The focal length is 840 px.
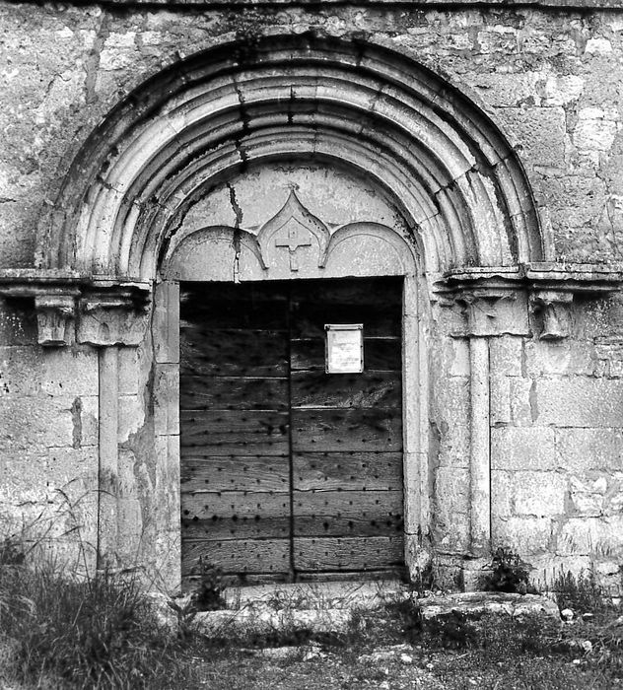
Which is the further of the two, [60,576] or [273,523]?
[273,523]

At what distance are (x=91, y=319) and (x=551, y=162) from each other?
2.85m

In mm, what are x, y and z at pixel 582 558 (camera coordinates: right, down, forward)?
(1604, 1265, 4965)

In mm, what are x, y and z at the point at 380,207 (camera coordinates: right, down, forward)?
(436, -874, 5324)

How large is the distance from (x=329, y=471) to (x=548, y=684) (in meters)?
1.99

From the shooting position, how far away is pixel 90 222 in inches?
186

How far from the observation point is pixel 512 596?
4637 millimetres

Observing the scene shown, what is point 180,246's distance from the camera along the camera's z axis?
5223mm

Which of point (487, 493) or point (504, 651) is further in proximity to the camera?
point (487, 493)

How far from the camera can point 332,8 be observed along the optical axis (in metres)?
4.90

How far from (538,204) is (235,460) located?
2.43 meters

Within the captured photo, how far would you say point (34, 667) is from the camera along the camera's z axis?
3738 mm

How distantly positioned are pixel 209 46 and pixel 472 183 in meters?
1.70

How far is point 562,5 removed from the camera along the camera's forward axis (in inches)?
196

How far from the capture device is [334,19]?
4898mm

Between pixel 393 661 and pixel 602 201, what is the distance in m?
2.90

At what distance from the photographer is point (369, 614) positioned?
15.8 feet

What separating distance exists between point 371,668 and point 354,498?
1.40 metres

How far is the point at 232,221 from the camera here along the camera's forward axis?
523 centimetres

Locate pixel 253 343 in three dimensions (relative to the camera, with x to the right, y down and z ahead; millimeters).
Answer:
(-369, -9, 5363)
